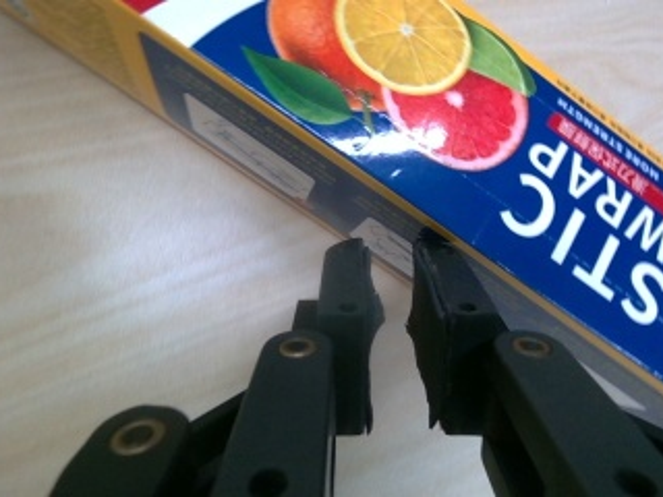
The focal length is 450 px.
Q: what depth is the point at (x=233, y=386) at
A: about 13.0cm
Q: Estimate how far from the lens the point at (x=382, y=371) is.
A: about 14.0cm
Q: What is the depth value of the point at (x=127, y=270)?
A: about 12.9cm
Q: Find the depth of the point at (x=639, y=92).
A: about 18.0cm
Q: What is the distance between the camera and the point at (x=125, y=396)?
A: about 12.4cm
Q: Along the viewing direction, how far away is the point at (x=150, y=375)?
A: about 12.6cm
Q: Can you estimate how far the point at (x=388, y=154) is from the point at (x=639, y=92)?
A: about 16.1cm
Q: Looking at this photo, what's the depth of the point at (x=388, y=154)?
A: about 7.9cm
